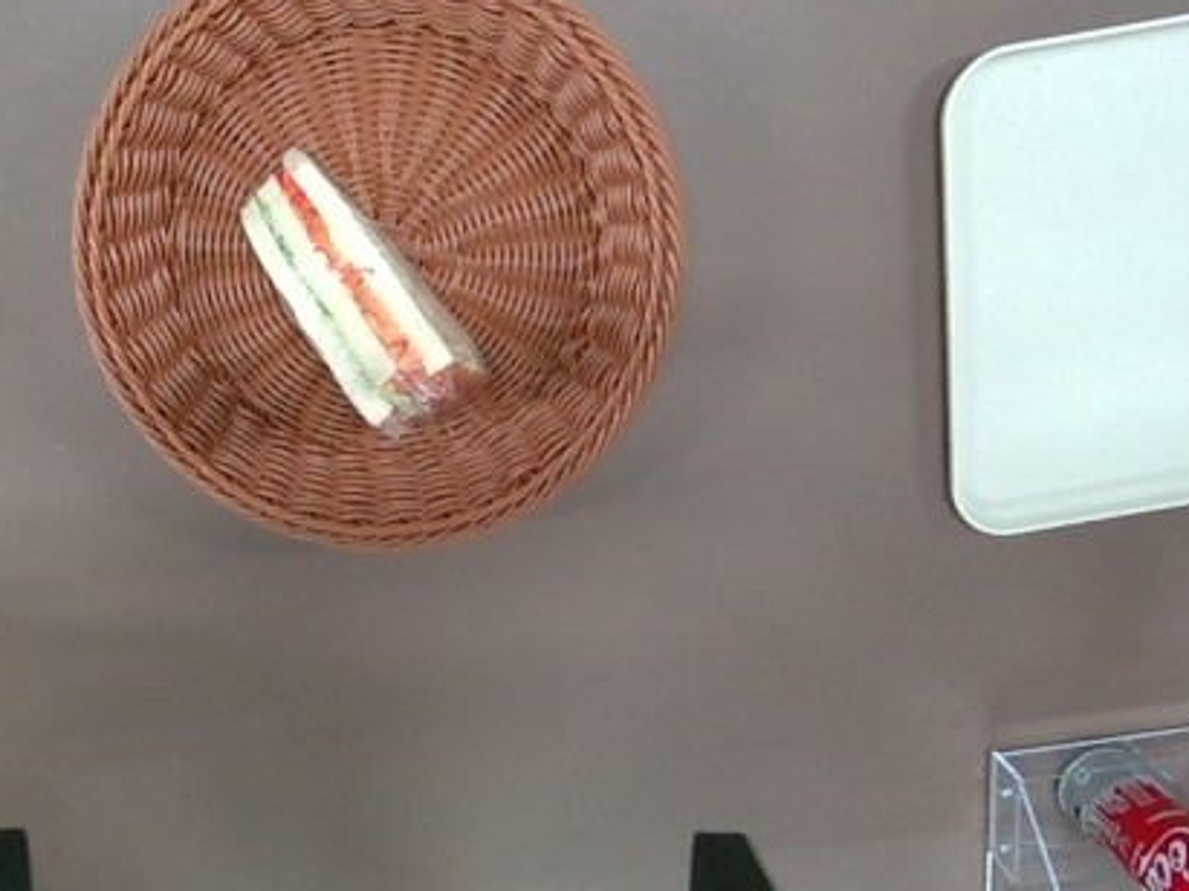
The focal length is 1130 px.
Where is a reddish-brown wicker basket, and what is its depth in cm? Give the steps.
Location: (461, 96)
Edges: (106, 101), (652, 374)
Apparent span = √((652 − 106)² + (374 − 101)²) = 610 px
Real span ≈ 28.6 cm
Distance = focal length × real span / apparent span = 1130 × 28.6 / 610 = 53.0 cm
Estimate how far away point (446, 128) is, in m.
0.55
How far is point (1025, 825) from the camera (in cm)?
70.8
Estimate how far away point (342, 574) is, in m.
0.65
